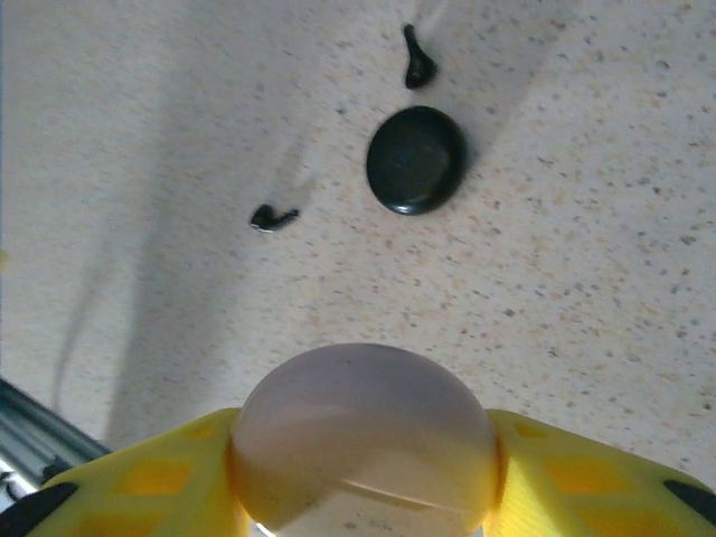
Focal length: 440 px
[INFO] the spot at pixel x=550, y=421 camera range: 19 cm.
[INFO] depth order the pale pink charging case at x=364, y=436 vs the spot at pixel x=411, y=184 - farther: The spot at pixel x=411, y=184.
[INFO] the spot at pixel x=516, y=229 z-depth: 19 cm.
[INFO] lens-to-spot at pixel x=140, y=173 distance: 34 cm.
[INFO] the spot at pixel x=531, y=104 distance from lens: 19 cm.
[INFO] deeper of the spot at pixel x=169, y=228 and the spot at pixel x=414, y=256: The spot at pixel x=169, y=228.
